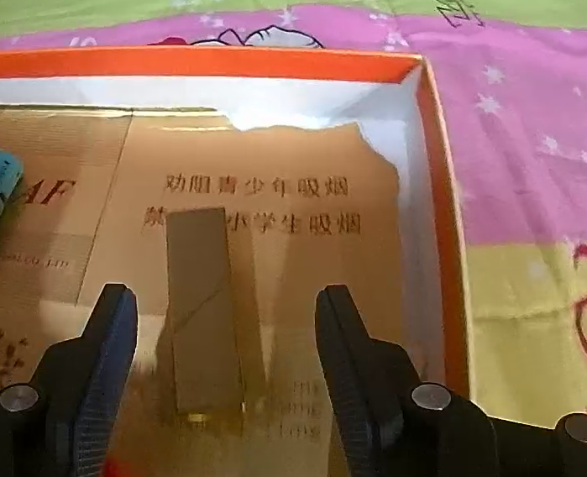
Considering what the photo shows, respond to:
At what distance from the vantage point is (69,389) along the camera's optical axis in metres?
0.08

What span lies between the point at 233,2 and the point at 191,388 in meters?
0.19

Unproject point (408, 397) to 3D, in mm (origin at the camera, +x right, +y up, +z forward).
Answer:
(20, -27, 84)

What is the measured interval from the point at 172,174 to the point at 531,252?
0.437 feet

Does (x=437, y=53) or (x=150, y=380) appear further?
(x=437, y=53)

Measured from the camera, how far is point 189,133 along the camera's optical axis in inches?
7.51

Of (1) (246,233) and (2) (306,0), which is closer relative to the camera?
(1) (246,233)

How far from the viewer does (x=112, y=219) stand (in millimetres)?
171

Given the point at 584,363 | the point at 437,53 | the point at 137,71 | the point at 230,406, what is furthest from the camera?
the point at 437,53

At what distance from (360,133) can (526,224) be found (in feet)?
0.24

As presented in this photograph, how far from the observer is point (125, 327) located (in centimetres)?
10.9

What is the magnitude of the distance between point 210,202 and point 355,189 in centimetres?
5.0

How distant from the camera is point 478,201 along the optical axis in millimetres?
184

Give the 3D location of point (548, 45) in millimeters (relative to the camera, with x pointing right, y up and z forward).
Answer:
(134, 93, 230)

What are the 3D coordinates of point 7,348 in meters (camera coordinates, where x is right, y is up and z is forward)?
(-0.090, -0.038, 0.146)

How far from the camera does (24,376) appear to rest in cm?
14.2

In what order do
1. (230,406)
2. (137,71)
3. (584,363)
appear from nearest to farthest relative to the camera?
(230,406) → (584,363) → (137,71)

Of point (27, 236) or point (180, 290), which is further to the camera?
point (27, 236)

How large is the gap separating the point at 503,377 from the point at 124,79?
17.1cm

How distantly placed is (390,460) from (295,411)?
0.07 metres

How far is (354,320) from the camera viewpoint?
0.11 metres

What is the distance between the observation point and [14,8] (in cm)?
23.9

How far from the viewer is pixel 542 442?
0.254ft
